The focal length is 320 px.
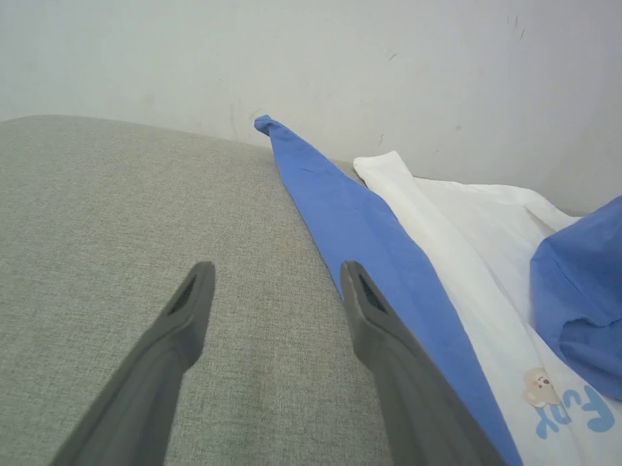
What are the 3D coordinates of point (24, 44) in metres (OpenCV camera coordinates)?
(-0.454, -0.299, 0.446)

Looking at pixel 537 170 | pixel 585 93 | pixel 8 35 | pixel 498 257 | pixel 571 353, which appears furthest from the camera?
pixel 537 170

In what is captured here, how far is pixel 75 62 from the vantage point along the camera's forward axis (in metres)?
0.472

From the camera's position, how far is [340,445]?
5.88 inches

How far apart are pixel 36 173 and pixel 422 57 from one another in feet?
1.708

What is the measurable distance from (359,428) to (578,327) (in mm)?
168

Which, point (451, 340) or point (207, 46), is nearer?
point (451, 340)

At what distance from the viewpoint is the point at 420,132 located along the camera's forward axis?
572 millimetres

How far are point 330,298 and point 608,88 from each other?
640 mm

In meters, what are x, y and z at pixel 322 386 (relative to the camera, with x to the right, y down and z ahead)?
(0.006, 0.079, 0.167)

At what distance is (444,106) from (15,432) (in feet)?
2.043

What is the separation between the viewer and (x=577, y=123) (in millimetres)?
567

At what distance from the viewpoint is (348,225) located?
24.8cm

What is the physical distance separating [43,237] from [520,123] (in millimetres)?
686

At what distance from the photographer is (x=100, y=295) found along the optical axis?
0.177 metres

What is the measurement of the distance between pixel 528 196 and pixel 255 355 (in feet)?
1.321

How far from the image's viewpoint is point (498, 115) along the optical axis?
1.821 feet

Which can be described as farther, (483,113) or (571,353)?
(483,113)

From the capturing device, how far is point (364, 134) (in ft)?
1.876

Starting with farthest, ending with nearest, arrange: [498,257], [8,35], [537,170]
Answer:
1. [537,170]
2. [8,35]
3. [498,257]

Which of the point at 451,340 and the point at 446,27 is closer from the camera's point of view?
the point at 451,340

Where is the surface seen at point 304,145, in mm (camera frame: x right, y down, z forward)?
(-7, -89, 322)

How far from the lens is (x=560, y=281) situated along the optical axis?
0.250 meters
